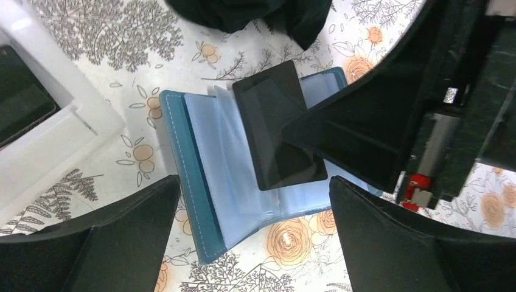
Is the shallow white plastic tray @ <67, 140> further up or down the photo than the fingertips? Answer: Up
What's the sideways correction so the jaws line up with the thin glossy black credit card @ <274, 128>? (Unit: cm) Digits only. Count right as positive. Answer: +1.3
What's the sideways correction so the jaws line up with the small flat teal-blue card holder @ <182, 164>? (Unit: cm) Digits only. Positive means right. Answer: -4.1
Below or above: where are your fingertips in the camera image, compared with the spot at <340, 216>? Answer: Above
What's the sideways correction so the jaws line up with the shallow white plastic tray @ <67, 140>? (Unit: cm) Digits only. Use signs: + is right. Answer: -9.6
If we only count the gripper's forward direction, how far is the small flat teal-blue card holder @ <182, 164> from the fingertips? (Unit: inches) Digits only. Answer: 0.3
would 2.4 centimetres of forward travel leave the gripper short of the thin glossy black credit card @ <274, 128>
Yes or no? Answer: Yes
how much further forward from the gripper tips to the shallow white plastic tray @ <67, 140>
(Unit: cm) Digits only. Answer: 0.6
